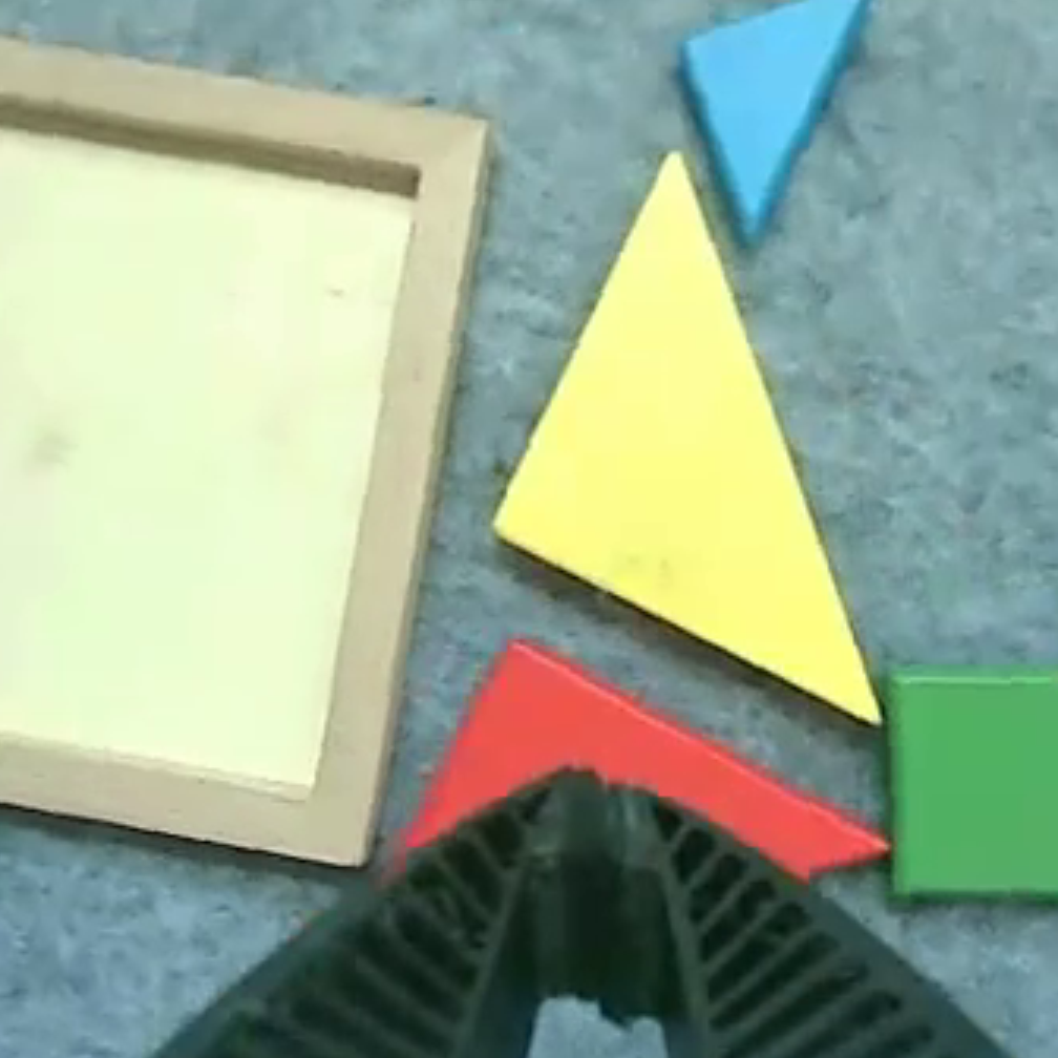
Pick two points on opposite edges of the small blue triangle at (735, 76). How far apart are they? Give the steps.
True size ≈ 2.5 cm
Edge pixels: (680, 48), (820, 119)
Size in the image = √((820 - 680)² + (119 - 48)²) = 157 px
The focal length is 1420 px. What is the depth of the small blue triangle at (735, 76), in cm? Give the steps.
Depth = focal length · true size / size in the image = 1420 · 2.5 / 157 = 22.6 cm
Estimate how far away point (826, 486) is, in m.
0.227
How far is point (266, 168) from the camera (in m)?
0.227
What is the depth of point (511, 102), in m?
0.231
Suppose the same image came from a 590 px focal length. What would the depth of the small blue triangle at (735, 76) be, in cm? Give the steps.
Depth = focal length · true size / size in the image = 590 · 2.5 / 157 = 9.4 cm
